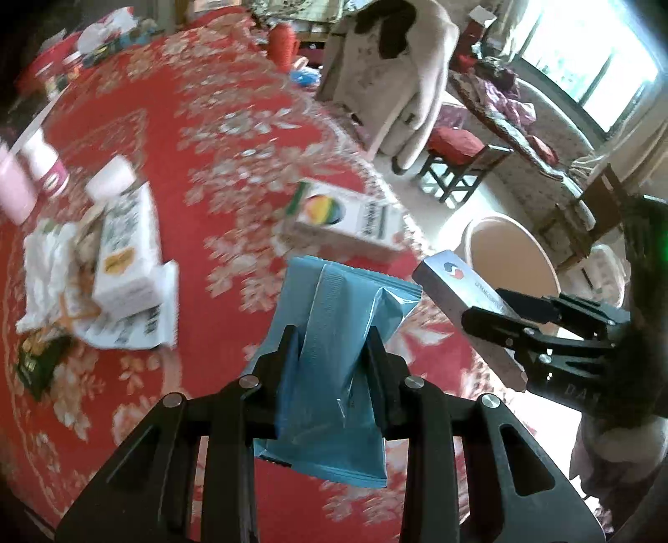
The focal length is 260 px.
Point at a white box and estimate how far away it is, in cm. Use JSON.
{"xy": [363, 225], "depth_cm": 21.2}
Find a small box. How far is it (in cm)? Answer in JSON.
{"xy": [128, 285], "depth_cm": 12.9}
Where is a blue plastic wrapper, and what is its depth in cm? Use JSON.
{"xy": [330, 436], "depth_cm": 9.2}
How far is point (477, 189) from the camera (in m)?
1.622
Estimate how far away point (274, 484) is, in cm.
13.5
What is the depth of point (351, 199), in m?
0.223
